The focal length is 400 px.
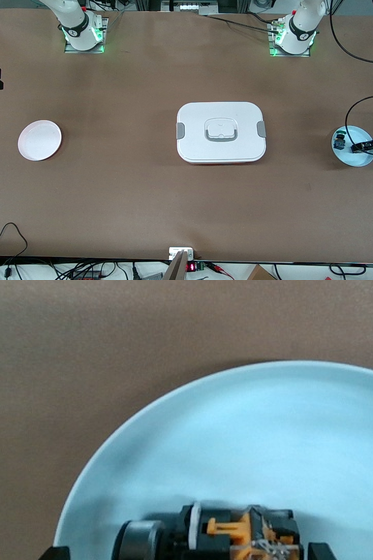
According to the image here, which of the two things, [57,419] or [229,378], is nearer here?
[229,378]

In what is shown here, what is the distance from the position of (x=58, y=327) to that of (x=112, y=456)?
54 mm

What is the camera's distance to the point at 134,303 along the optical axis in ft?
0.493

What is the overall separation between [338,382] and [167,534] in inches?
3.25

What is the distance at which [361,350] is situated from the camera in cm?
14.2

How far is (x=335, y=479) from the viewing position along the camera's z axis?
0.153 meters

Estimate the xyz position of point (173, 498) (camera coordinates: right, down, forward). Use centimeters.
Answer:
(-0.5, 3.2, 16.5)

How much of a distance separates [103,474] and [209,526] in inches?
1.73

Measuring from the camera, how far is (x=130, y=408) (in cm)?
16.1

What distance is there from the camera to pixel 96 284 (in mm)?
151

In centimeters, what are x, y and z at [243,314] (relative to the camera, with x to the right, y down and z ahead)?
(2.1, -3.9, 14.5)

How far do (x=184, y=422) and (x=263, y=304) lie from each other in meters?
0.053

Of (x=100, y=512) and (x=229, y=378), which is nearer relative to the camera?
(x=229, y=378)

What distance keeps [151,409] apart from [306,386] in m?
0.056

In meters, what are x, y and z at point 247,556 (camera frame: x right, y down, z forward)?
(0.021, 0.047, 0.138)

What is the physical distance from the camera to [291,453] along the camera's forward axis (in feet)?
0.502

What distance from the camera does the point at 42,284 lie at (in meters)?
0.154

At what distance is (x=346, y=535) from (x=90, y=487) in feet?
0.336

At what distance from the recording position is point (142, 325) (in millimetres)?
152

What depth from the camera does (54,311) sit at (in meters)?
0.156
